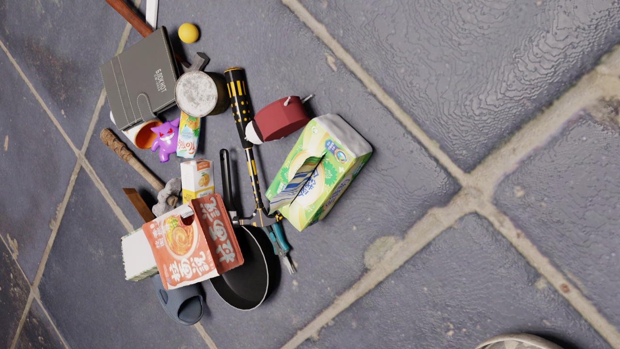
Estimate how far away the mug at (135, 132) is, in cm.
105.0
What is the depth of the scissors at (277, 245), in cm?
92.1
